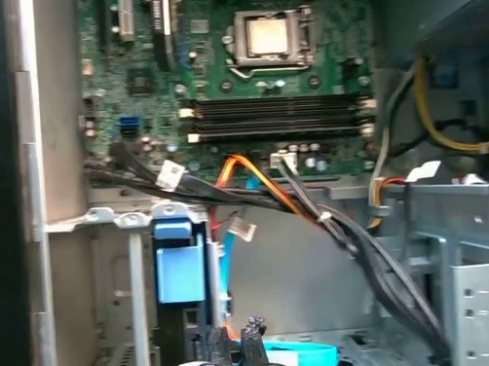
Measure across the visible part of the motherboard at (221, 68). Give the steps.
Actual span: about 24.3 cm
Edges: (82, 68), (370, 68)
Span in pixels = 370 - 82 = 288 px
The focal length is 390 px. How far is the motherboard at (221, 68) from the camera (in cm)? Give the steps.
Depth = focal length * actual span / span in pixels = 390 * 24.3 / 288 = 32.9 cm
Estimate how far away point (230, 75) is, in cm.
32.3
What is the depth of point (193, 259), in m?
0.184
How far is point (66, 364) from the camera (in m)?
0.243
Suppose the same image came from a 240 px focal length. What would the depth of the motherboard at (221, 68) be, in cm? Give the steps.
Depth = focal length * actual span / span in pixels = 240 * 24.3 / 288 = 20.2 cm
